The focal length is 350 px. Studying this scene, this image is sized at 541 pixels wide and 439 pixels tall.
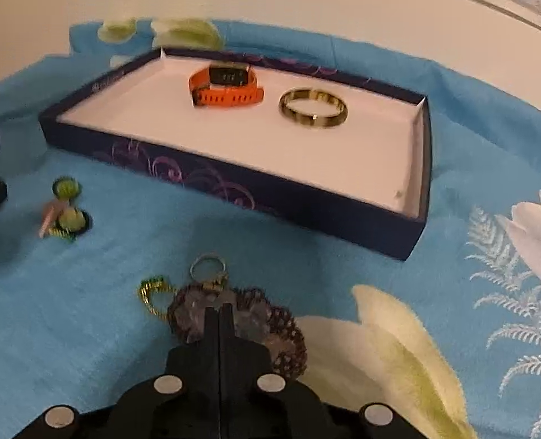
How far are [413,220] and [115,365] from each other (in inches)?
6.19

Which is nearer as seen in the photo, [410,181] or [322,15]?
[410,181]

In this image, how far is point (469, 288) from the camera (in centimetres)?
17.3

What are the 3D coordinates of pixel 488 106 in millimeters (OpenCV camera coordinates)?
(247, -124, 312)

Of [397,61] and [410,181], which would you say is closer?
[410,181]

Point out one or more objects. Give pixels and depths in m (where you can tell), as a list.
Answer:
- dark blue tray [269,192]: 0.190 m
- orange watch [225,86]
- purple beaded bracelet [258,321]
- gold bangle [314,108]

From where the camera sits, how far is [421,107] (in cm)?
29.0

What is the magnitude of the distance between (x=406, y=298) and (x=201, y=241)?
11.4 centimetres

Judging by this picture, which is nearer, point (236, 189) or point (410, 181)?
point (236, 189)

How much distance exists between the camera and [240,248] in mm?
184

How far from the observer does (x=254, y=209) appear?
204 mm

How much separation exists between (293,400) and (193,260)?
0.377ft

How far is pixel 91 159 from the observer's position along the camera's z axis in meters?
0.236

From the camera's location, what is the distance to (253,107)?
29.7cm

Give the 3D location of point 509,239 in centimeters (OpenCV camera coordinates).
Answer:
(17.2, 1.2, 20.1)

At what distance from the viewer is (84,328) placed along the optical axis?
0.141 meters

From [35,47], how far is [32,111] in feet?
1.545

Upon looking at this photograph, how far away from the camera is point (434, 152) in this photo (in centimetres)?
27.0
